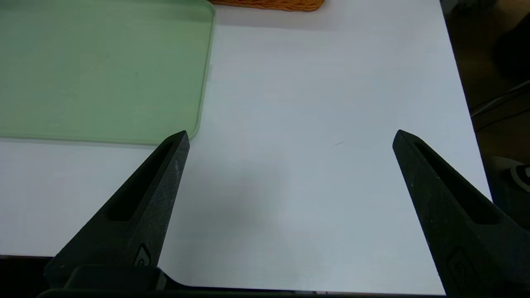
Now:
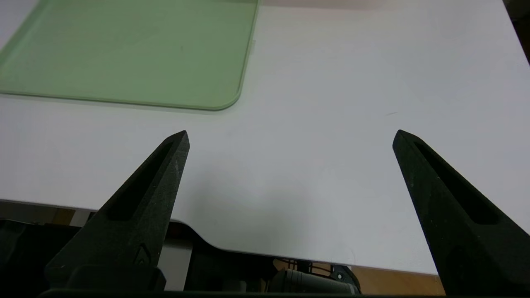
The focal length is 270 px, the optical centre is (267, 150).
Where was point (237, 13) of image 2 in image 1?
[192, 33]
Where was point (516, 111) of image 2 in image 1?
[451, 135]
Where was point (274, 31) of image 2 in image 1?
[232, 53]
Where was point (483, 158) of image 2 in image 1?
hidden
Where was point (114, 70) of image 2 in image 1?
[65, 102]
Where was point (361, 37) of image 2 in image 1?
[317, 59]
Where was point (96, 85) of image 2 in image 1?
[47, 121]
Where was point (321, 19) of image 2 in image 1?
[279, 39]
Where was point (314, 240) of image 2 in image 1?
[274, 271]
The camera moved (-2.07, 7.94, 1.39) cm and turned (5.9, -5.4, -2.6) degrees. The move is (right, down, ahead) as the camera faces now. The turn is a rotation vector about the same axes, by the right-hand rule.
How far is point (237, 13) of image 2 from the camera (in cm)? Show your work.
Match in image 1: (192, 33)
Lens distortion: small
Corrected for the turn = (192, 33) rotated by (-5.9, 5.4, 2.6) degrees = (226, 64)
Disparity in y = 64 - 13 = 51 px
Pixels from centre = 64 - 150 = -86 px
Depth = (focal length · move down - pixels from centre · move ahead) / disparity = (270 · 7.94 - (-86) · 1.39) / 51 = (2143.8 - (-119.54)) / 51 = 2263.34 / 51 = 44.4 cm
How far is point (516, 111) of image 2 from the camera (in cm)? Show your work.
Match in image 1: (451, 135)
Lens distortion: small
Corrected for the turn = (451, 135) rotated by (-5.9, 5.4, 2.6) degrees = (491, 172)
Disparity in y = 172 - 111 = 61 px
Pixels from centre = 172 - 150 = 22 px
Depth = (focal length · move down - pixels from centre · move ahead) / disparity = (270 · 7.94 - 22 · 1.39) / 61 = (2143.8 - 30.58) / 61 = 2113.22 / 61 = 34.6 cm
